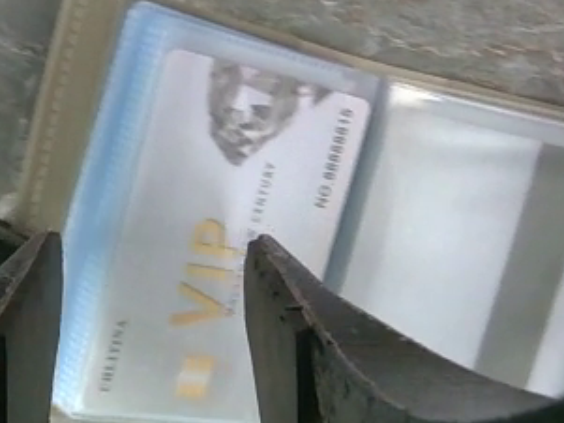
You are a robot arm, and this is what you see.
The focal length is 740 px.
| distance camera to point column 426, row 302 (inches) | 7.9 |
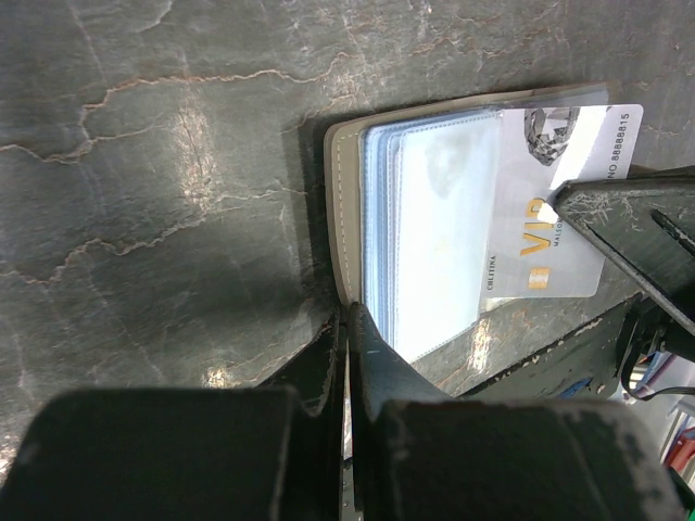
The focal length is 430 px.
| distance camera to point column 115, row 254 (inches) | 4.1 |
